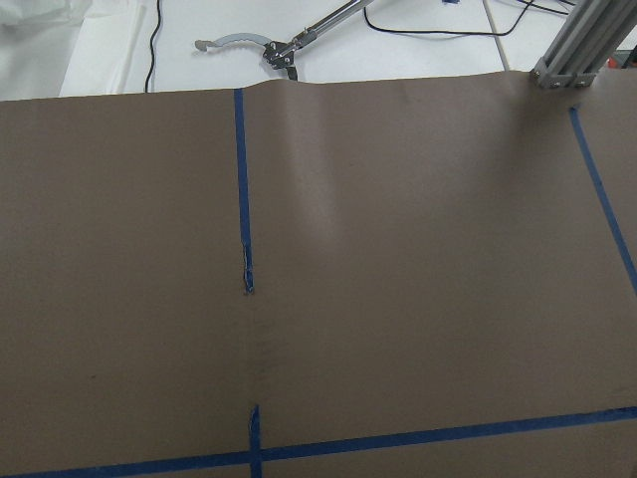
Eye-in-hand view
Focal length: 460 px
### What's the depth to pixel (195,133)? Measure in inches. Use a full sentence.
From where the picture was taken, pixel (195,133) is about 20.9 in away.

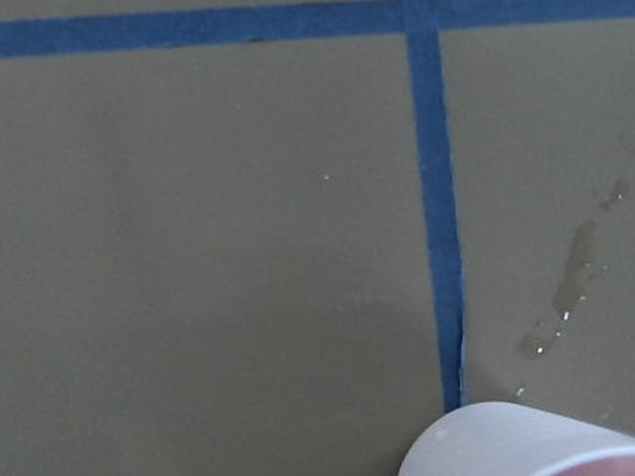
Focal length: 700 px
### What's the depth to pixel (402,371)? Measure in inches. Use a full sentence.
From where the picture was taken, pixel (402,371) is about 8.1 in away.

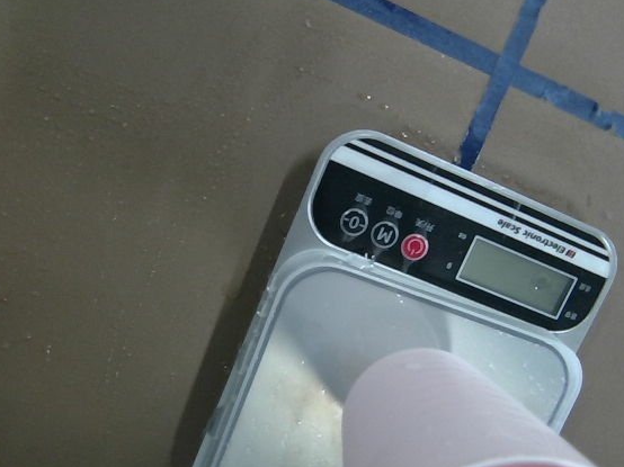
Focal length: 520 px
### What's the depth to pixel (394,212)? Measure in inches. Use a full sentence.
From where the picture was taken, pixel (394,212) is about 8.8 in away.

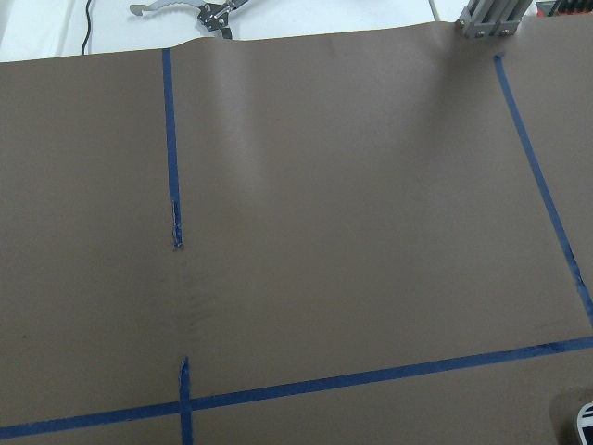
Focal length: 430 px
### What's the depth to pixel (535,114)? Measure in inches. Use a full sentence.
From where the picture was taken, pixel (535,114) is about 20.0 in away.

